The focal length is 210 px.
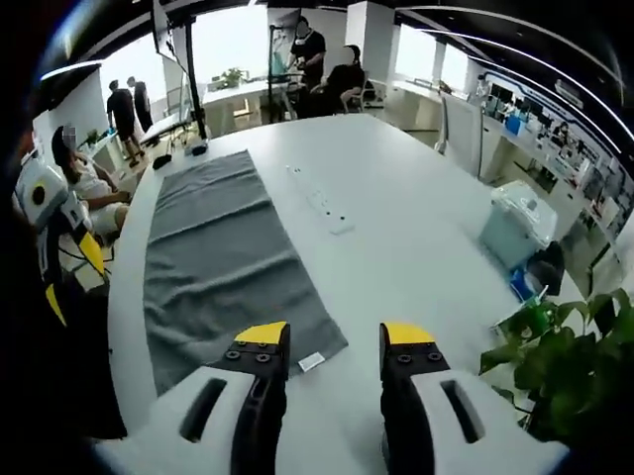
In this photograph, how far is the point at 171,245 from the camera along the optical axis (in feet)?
1.215

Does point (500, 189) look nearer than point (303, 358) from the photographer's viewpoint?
No

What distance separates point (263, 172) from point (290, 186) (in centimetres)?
11.7

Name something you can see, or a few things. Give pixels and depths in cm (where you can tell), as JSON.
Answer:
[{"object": "pale translucent lidded plastic box", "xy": [520, 223]}, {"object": "flat white power strip", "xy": [319, 200], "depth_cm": 48.9}, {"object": "leafy green potted plant", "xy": [570, 371]}, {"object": "long grey terry-cloth towel", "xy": [223, 262], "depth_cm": 35.5}, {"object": "smooth white table", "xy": [406, 247], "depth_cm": 39.9}]

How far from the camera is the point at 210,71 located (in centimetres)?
278.7

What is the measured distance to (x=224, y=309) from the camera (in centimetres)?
29.4

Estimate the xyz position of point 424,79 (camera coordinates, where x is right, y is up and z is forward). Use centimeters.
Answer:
(228.0, 358.3, 366.5)

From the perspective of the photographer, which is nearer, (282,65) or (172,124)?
(172,124)

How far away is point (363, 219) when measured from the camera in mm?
451

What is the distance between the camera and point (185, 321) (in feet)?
0.876

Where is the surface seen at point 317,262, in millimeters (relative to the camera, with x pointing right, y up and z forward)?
(-21, -60, 370)

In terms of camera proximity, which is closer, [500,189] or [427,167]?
[500,189]

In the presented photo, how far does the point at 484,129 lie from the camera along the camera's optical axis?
1.585m

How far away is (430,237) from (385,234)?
0.104 metres

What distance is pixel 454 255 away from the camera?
0.387 metres

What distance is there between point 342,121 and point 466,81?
5812 millimetres

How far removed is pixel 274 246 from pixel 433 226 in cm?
35.2

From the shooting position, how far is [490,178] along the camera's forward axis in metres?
1.974
